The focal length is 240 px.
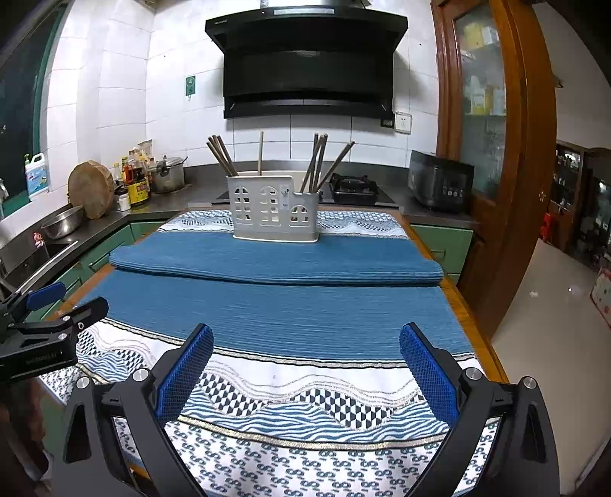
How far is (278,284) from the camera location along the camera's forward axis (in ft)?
1.237

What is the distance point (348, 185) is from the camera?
0.993m

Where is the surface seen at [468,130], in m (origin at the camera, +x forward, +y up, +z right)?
(0.834, 0.654, 0.828)

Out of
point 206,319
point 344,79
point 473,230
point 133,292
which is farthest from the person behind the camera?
point 344,79

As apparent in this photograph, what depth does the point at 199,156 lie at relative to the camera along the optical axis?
1.221m

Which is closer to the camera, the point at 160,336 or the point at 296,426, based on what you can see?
the point at 296,426

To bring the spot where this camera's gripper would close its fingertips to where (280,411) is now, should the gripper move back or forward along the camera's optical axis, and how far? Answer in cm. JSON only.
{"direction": "forward", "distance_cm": 6.2}

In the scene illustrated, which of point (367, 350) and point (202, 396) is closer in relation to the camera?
point (202, 396)

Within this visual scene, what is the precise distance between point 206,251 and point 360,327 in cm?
34.3

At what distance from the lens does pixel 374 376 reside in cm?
22.4

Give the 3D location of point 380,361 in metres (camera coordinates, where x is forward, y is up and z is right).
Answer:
(0.243, -0.115, 0.087)

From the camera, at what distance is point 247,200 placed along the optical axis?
47.1 centimetres

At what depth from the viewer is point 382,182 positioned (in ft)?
4.010

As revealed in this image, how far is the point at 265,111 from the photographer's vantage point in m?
1.037

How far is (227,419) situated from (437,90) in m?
1.595

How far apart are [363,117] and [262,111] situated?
0.536 meters

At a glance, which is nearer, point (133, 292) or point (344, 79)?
point (133, 292)

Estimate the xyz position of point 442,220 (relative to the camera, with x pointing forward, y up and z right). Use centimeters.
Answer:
(79.2, 15.5, 53.2)

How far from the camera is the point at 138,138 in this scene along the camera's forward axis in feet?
3.482

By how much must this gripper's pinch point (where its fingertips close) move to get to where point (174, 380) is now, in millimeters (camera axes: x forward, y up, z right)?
(-62, -7, -48)

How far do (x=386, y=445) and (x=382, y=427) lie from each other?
20 mm

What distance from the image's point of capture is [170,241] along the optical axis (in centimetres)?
50.7

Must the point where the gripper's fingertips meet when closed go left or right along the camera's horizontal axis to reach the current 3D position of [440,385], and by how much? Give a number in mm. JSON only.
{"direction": "right", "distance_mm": 48}

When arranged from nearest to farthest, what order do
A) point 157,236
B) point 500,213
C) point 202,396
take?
point 202,396, point 157,236, point 500,213

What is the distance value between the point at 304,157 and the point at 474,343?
47.47 inches

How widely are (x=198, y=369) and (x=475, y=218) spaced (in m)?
1.110

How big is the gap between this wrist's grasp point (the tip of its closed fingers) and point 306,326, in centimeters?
17.5
